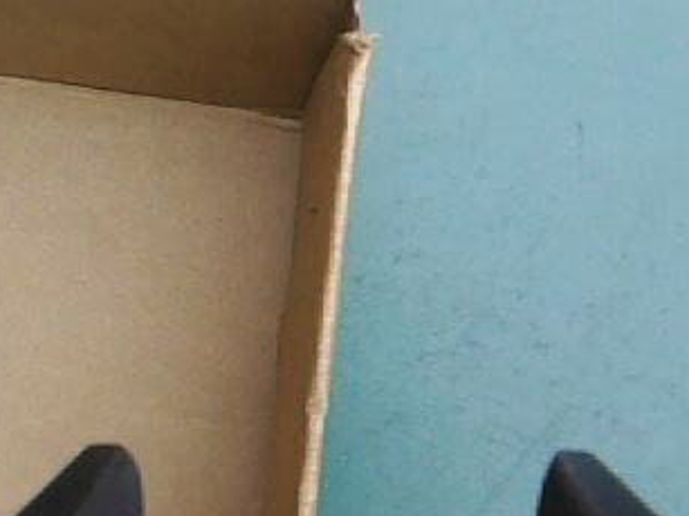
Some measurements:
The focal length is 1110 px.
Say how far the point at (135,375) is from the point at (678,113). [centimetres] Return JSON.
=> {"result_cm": 18.2}
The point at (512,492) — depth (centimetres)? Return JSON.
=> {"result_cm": 32.7}
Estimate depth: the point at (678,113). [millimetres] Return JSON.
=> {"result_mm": 341}
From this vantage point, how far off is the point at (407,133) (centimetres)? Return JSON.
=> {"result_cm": 33.5}
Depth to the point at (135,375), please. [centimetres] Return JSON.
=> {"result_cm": 32.2}
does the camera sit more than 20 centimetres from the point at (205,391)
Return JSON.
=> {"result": true}
